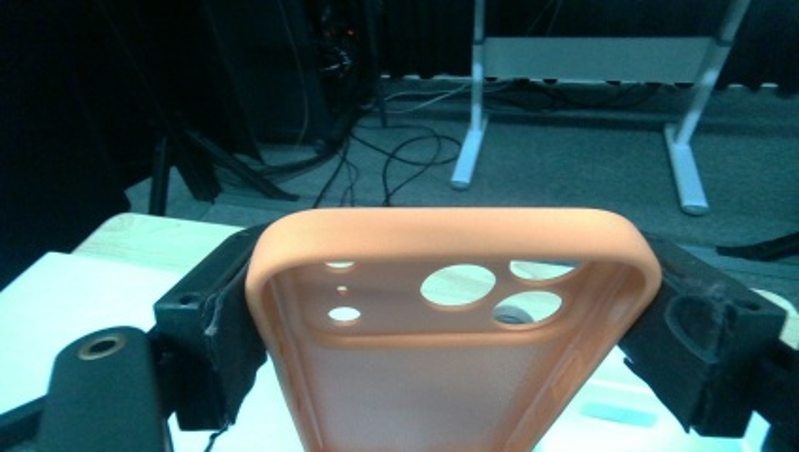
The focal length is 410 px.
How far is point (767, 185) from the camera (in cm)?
135.9
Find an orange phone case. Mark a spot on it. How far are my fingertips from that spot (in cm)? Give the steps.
Where the fingertips would meet: pixel (431, 248), depth: about 11.2 cm
Orange phone case: pixel (417, 371), depth: about 9.5 cm
Ahead = object depth - fingertip depth = 9.5 - 11.2 = -1.7 cm
Right of the fingertips: about -0.4 cm
Down from the fingertips: about 2.8 cm
Total distance = sqrt(ahead^2 + right^2 + down^2) = sqrt((-1.7)^2 + (-0.4)^2 + 2.8^2) = 3.3 cm
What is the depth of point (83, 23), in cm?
115.5
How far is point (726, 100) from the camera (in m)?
1.739
